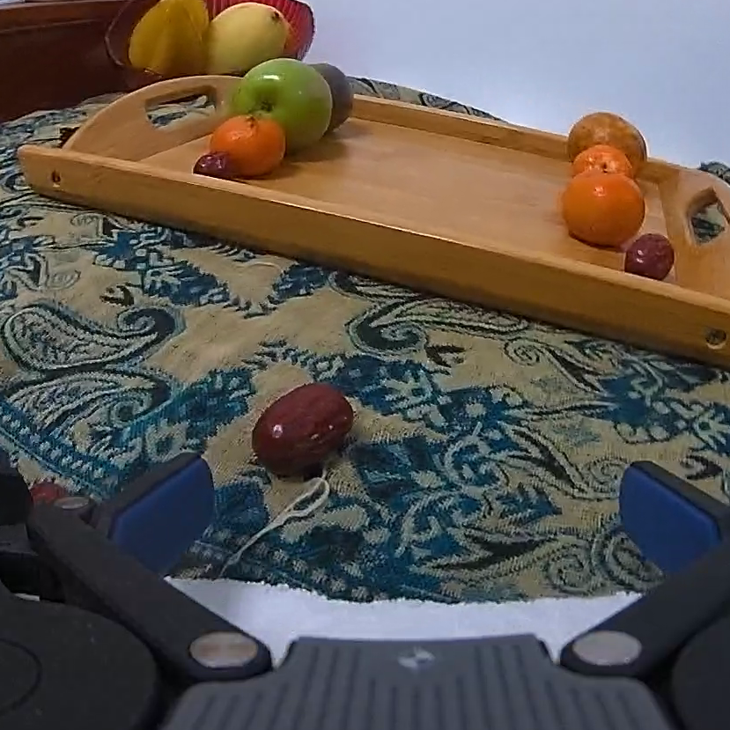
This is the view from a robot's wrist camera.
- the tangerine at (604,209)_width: 1.6 inches
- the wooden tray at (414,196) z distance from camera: 13.4 inches
